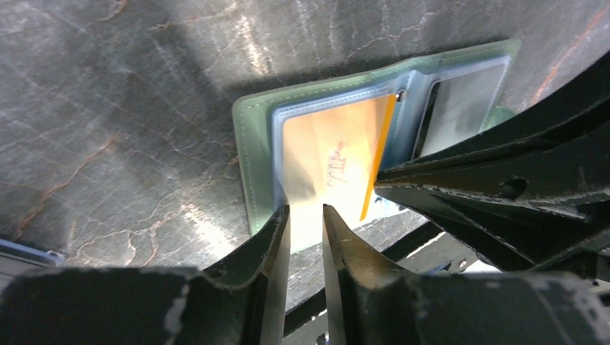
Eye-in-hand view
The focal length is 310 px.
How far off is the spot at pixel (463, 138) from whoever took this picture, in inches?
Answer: Its depth is about 7 inches.
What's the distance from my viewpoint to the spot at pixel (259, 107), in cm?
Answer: It's 12 centimeters away.
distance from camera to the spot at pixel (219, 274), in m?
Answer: Somewhere near 0.07 meters.
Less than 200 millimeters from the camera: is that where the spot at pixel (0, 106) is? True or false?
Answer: True.
